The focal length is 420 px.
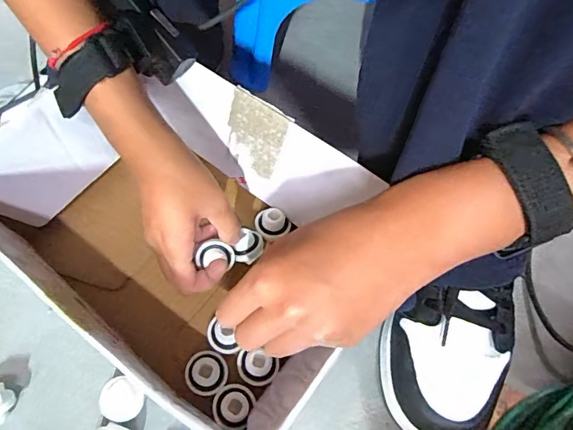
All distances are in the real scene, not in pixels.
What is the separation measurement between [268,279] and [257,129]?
0.517ft

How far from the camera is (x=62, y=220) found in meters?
0.38

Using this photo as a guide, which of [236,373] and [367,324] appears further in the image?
[236,373]

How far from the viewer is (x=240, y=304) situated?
23.4 centimetres

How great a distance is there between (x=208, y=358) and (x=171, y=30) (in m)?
0.25

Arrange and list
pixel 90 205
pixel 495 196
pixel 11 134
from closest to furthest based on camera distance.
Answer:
pixel 495 196, pixel 11 134, pixel 90 205

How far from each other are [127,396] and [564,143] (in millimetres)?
322

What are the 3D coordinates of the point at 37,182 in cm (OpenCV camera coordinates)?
(-21.1, -2.8, 34.1)

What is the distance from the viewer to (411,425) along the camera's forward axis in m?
0.32

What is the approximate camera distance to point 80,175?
375 millimetres

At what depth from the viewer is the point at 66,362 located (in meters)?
0.34

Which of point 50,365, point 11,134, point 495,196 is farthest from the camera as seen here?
point 50,365

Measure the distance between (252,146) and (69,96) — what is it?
0.14m

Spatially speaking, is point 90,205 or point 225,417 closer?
point 225,417

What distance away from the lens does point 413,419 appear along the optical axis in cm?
32.0

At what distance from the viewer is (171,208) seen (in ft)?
1.01

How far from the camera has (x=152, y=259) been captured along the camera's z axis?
377mm

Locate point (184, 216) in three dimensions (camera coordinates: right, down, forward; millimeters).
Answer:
(-77, 2, 311)

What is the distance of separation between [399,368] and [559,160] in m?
0.19

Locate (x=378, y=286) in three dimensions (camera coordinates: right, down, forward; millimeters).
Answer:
(47, 38, 227)

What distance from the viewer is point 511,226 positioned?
227 mm

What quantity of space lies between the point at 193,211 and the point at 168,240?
0.03 m
